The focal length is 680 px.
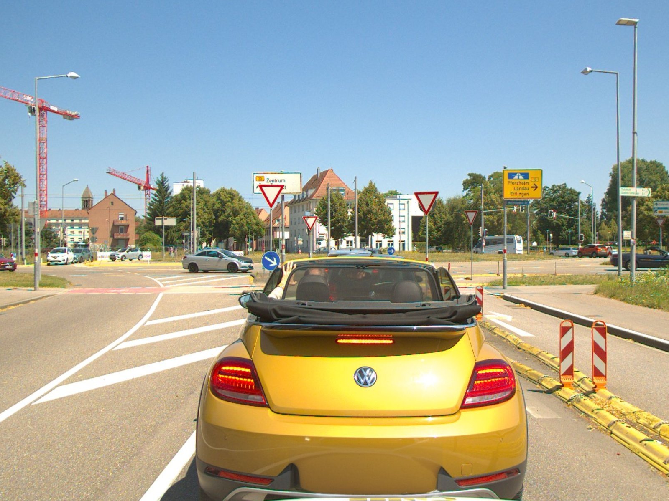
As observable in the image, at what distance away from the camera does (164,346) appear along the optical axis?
1082 centimetres

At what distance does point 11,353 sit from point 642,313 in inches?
487

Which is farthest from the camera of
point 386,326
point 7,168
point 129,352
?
point 7,168

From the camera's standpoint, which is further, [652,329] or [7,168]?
[7,168]

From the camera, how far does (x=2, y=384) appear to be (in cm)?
806

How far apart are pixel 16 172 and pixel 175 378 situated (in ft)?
105

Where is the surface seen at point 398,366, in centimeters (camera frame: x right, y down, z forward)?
(31, 55, 333)

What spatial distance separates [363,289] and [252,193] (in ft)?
68.0

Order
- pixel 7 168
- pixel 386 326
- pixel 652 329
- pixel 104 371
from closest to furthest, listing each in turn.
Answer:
pixel 386 326 → pixel 104 371 → pixel 652 329 → pixel 7 168

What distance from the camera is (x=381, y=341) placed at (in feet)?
11.5

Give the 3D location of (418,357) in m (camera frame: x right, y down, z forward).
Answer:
(0.42, 0.51, 3.38)

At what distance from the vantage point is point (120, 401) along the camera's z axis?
6940 mm

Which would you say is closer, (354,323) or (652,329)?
(354,323)

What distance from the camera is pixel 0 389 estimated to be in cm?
786

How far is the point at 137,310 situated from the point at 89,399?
11.0 metres

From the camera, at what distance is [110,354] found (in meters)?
10.1

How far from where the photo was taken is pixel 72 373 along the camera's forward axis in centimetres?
863

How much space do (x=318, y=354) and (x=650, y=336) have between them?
31.2 ft

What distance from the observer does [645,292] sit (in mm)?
16885

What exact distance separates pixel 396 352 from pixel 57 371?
6824 mm

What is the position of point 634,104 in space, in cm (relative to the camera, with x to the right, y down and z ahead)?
(927, -432, 2044)

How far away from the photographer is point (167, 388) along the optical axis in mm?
7441

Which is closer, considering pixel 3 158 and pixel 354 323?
pixel 354 323
